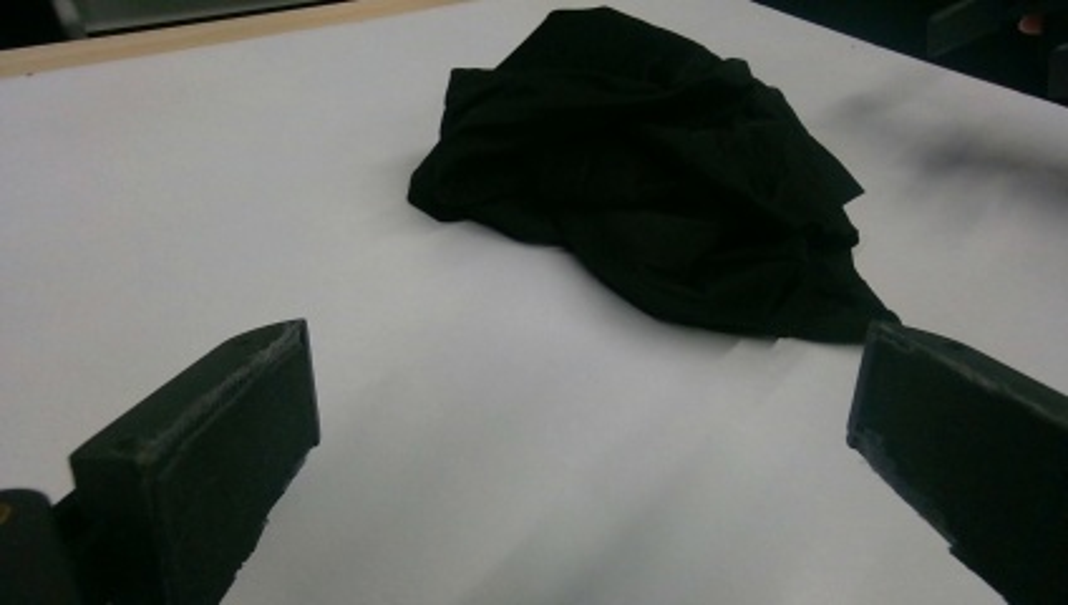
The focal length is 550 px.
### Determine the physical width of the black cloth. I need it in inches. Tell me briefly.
4.2 inches

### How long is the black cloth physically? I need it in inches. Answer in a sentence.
It's 6.9 inches long.

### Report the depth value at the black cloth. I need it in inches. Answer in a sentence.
The camera is 8.7 inches from the black cloth.

